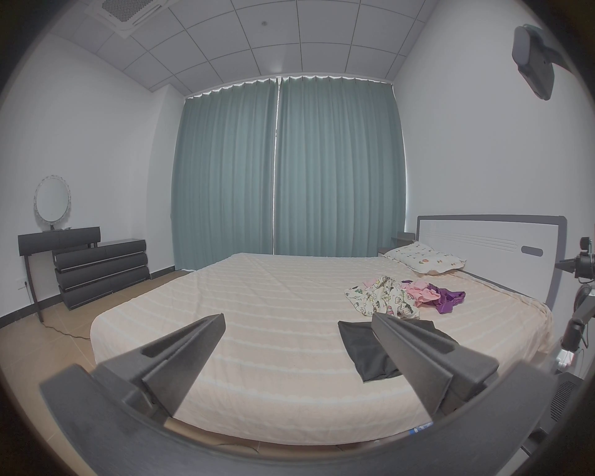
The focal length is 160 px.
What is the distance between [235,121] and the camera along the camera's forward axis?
183.0 cm

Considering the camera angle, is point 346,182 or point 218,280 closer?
point 218,280

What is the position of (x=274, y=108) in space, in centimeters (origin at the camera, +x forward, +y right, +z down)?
(177.1, -28.8, -172.5)

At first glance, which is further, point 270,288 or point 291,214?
point 291,214

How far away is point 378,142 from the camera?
1.744 m

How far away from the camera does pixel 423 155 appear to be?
4.384 ft

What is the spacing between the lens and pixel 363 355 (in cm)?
34.4

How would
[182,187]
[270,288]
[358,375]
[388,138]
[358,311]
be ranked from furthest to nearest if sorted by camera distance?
[182,187], [388,138], [270,288], [358,311], [358,375]

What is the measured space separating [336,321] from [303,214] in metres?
1.498

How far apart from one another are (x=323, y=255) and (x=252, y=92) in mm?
2489

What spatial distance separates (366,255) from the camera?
193.2cm

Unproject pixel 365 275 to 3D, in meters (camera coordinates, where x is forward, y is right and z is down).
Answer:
(1.026, 0.470, 0.252)

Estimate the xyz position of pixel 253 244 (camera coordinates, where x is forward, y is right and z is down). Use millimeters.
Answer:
(2001, -532, 86)

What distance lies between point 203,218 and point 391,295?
2261 mm

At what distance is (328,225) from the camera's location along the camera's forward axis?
1.909 m

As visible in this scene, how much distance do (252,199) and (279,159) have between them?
1.963ft

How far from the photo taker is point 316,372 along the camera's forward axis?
12.53 inches

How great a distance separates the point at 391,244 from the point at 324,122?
177.9 centimetres

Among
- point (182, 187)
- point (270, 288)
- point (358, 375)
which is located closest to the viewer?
point (358, 375)

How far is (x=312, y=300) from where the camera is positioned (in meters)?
0.699

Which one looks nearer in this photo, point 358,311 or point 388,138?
point 358,311

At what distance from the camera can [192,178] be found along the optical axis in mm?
1964

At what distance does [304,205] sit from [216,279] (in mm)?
1325
